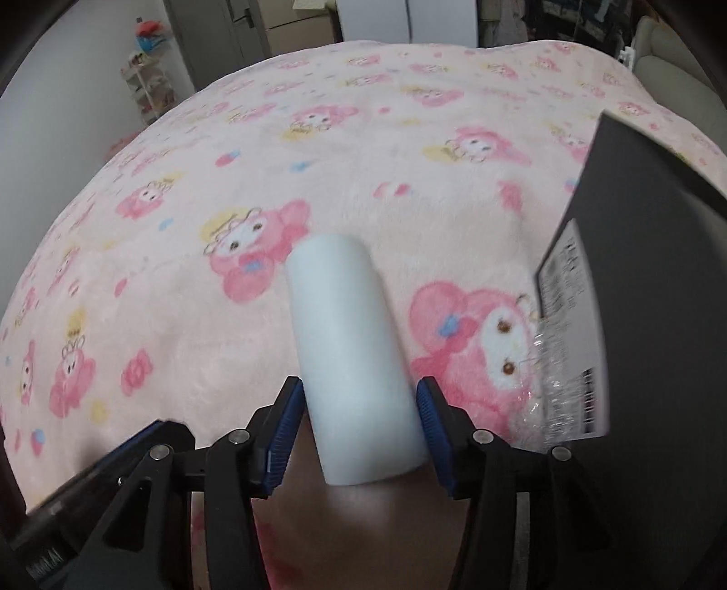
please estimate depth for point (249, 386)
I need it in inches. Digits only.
4.9
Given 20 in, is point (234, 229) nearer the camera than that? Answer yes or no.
yes
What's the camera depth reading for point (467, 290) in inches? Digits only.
5.2
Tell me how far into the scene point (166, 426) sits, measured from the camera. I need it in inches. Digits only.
3.4
